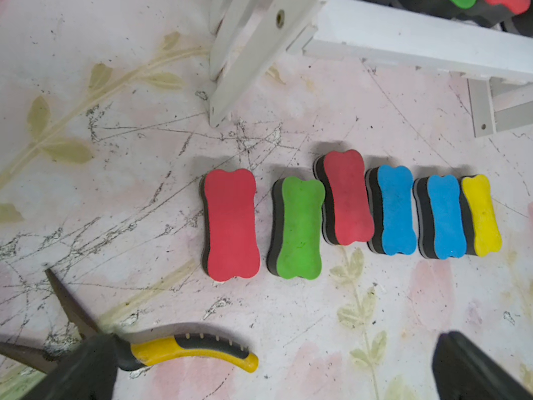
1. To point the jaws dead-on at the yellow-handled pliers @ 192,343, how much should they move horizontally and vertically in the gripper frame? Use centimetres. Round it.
Left 5 centimetres, down 11 centimetres
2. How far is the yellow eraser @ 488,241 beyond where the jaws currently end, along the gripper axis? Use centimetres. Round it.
19 centimetres
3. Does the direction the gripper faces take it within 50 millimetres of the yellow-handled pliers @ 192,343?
No
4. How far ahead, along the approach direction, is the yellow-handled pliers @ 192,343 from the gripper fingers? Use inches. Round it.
3 inches
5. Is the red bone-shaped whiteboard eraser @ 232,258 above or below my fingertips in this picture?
Above
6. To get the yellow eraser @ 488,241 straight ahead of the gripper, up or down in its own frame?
Down
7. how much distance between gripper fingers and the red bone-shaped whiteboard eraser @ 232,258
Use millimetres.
141 millimetres
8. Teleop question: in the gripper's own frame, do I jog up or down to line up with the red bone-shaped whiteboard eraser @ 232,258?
Down
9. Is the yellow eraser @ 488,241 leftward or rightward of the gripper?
Right
